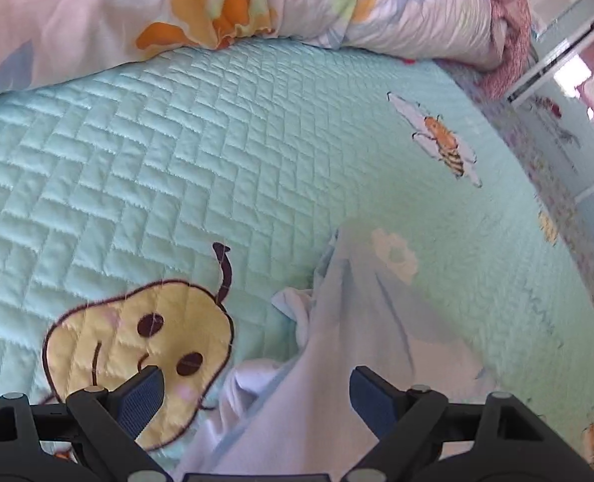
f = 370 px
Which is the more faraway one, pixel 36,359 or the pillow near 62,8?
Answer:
The pillow near 62,8
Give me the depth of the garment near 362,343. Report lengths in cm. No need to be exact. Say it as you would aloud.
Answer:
Twenty centimetres
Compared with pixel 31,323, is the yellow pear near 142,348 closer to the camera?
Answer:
No
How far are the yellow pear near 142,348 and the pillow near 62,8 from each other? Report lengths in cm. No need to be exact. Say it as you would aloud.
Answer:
Nineteen centimetres
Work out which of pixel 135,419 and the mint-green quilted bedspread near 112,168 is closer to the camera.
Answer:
Pixel 135,419
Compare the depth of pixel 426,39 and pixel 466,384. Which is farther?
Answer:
Pixel 426,39
